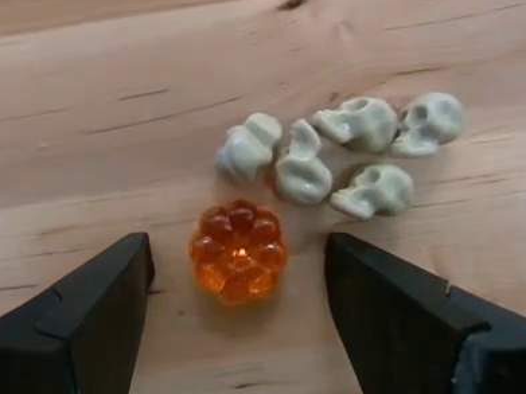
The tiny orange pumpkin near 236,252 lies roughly 0.4 inches from the fingertips.
